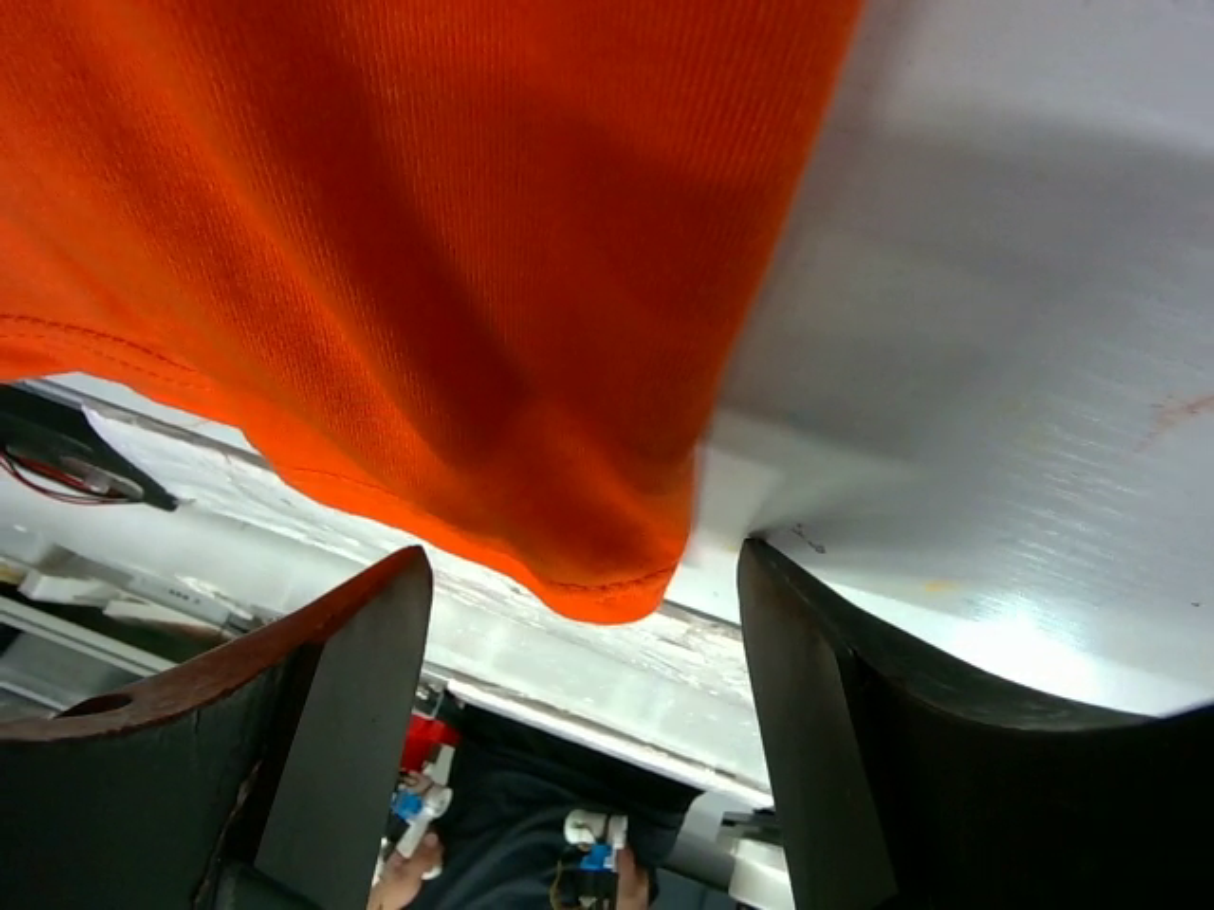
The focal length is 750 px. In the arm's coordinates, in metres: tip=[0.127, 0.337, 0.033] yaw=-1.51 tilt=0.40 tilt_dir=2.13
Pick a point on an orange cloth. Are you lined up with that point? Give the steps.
Orange cloth: pixel (444, 245)
Where the gripper would land: (584, 557)
Gap right in the picture ≈ -0.015 m
Gap up in the picture ≈ 0.077 m
Picture right, in the arm's axes = (cos(yaw), sin(yaw)) = (cos(-1.51), sin(-1.51)) = (0.061, -0.998)
Picture up, in the arm's axes = (-sin(yaw), cos(yaw)) = (0.998, 0.061)
Move = gap right * picture right + gap up * picture up = -0.015 * (0.061, -0.998) + 0.077 * (0.998, 0.061) = (0.076, 0.020) m
New position = tip + move = (0.127, 0.337) + (0.076, 0.020) = (0.203, 0.357) m
Distance to move = sqrt(0.076^2 + 0.020^2) = 0.079 m
Lined up (within 0.02 m)? 0.079 >= 0.02, so no
